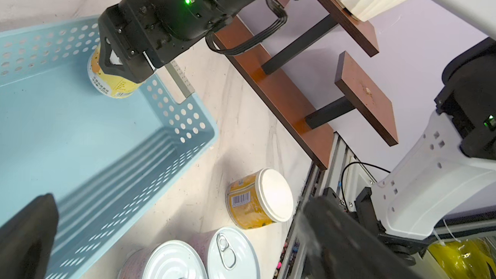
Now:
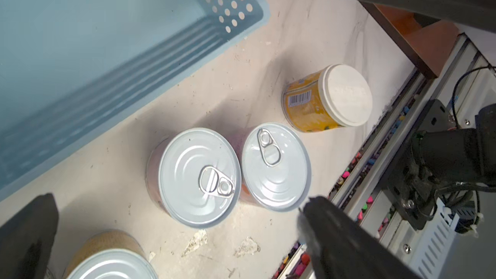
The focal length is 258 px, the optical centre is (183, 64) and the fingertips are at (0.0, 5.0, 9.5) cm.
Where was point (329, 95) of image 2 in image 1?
[264, 196]
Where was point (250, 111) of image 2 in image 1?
[202, 215]
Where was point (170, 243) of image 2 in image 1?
out of view
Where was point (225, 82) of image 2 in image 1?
[181, 188]
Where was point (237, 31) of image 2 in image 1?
[196, 146]
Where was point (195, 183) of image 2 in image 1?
out of view
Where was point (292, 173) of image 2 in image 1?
[245, 274]
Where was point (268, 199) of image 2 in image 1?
out of view
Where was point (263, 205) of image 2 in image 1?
out of view
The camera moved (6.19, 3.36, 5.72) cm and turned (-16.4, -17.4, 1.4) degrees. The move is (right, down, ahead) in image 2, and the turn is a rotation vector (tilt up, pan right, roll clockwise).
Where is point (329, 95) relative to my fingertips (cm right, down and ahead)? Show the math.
Same point in image 1: (264, 196)
Lens distortion: small, but non-square pixels can throw off triangulation
Depth by eye ~ 27.3 cm
Right of the camera ~ 15.5 cm
Down from the camera ~ 3.1 cm
Offset = (right, down, depth) - fingertips = (15.5, 3.1, 27.3) - (0.0, 5.0, 9.5) = (15.5, -1.9, 17.8) cm
Would closing now pinch that exact spot? no
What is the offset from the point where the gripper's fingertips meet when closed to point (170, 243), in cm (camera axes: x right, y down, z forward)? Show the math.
Same point in image 1: out of view, so can't triangulate
Depth by eye ~ 25.2 cm
Right of the camera ~ -1.3 cm
Down from the camera ~ 16.4 cm
Offset = (right, down, depth) - fingertips = (-1.3, 16.4, 25.2) - (0.0, 5.0, 9.5) = (-1.3, 11.4, 15.7) cm
Would closing now pinch that exact spot? no
